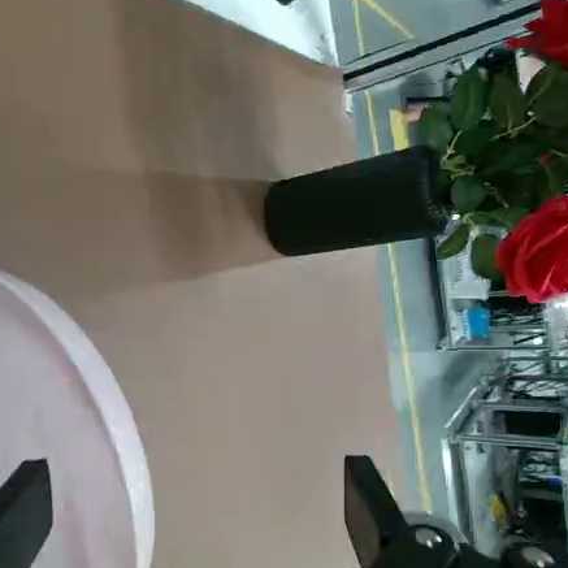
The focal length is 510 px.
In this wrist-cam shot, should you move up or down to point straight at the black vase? up
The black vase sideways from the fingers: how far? right 141 millimeters
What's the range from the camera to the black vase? 521 millimeters
